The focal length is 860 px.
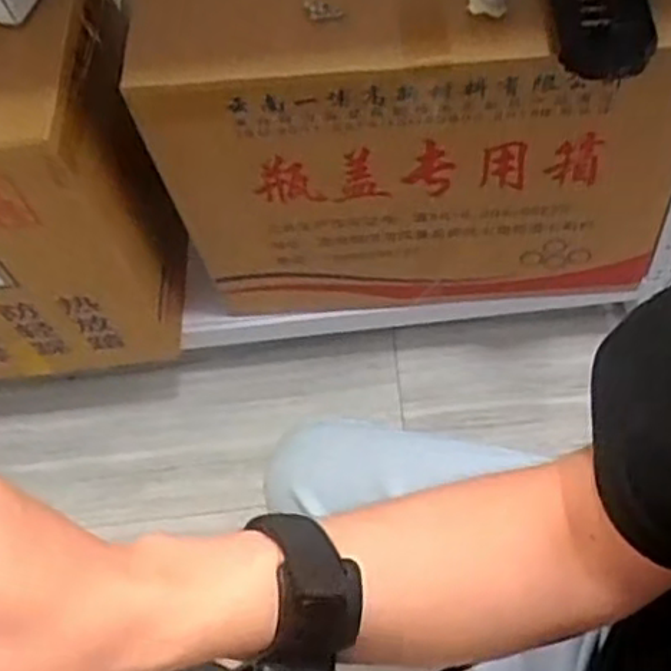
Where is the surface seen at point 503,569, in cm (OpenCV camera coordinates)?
(7.5, 10.4, 38.2)

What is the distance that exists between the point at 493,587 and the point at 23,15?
85.1 cm

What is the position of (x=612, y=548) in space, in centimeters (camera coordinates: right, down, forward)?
(12.5, 9.6, 38.3)

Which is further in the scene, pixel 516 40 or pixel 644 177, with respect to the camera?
pixel 644 177

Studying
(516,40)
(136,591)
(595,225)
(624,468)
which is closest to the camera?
(136,591)

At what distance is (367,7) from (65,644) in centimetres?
98.2

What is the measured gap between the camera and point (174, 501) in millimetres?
1307

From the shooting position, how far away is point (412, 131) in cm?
92.1

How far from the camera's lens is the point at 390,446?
758 millimetres

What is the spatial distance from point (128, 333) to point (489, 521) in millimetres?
916

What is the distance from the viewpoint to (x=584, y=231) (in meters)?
1.081

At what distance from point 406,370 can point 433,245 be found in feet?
0.986

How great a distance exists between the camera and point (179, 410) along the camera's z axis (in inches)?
54.90

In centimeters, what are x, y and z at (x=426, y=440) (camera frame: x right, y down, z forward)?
(8.0, 9.2, 75.6)

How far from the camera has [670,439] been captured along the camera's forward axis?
0.349 metres

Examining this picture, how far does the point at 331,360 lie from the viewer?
1367 millimetres

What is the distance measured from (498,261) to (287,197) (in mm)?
302

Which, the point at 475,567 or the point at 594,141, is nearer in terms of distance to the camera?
the point at 475,567

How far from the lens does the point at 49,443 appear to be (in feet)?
4.640

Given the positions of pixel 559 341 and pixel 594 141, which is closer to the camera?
pixel 594 141

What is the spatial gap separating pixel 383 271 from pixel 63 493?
56.8 centimetres

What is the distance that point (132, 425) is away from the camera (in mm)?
1404

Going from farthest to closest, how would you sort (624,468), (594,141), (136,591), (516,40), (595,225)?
(595,225), (594,141), (516,40), (624,468), (136,591)
